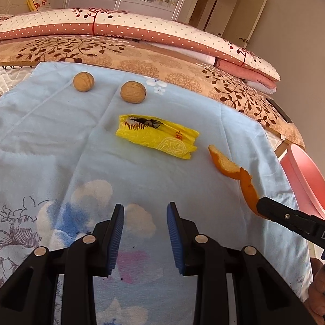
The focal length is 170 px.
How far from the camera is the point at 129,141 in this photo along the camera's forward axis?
0.612ft

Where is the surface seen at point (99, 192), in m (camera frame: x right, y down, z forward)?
(-0.054, 0.026, 0.136)

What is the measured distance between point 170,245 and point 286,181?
0.261 metres

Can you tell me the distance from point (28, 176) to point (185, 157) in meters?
0.169

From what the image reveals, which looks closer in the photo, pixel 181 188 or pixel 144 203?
pixel 144 203

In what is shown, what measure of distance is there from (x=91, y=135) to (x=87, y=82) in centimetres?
10.6

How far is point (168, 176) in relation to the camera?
0.175 meters

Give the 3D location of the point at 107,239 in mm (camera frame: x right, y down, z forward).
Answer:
(-28, 40, 77)

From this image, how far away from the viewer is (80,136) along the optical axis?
16.7cm

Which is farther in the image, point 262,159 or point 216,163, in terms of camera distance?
point 262,159

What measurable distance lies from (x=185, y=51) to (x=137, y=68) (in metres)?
0.321

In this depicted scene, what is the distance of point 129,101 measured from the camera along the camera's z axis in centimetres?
23.5

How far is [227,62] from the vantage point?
580 millimetres

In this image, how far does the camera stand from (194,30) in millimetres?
483

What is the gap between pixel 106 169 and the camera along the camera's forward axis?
15.4cm

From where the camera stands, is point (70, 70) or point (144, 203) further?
point (70, 70)

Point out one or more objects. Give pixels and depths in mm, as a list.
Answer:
- pale blue cloth (36,149): 135 mm
- crumpled yellow wrapper (158,139): 176 mm

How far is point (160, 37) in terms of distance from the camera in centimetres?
48.9
